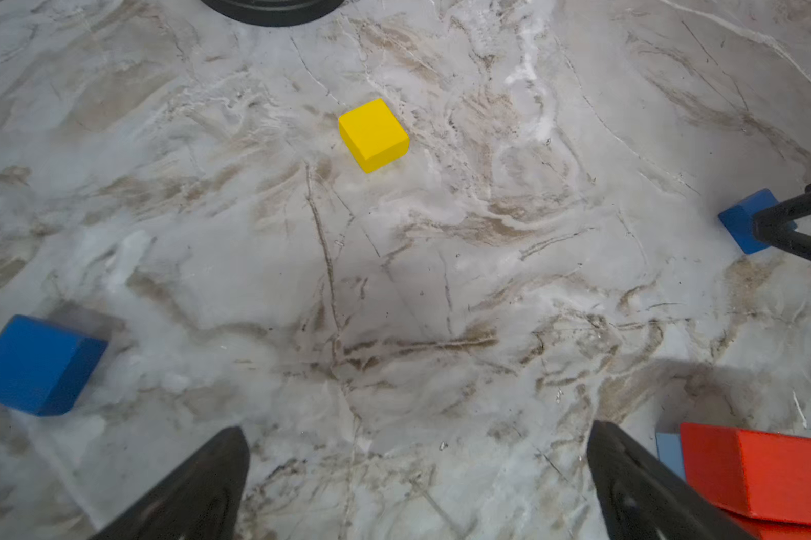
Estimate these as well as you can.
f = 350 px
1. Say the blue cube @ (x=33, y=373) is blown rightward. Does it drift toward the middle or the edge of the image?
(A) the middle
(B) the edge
(A) the middle
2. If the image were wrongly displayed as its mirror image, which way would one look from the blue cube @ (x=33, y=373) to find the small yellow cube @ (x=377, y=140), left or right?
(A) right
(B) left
(B) left
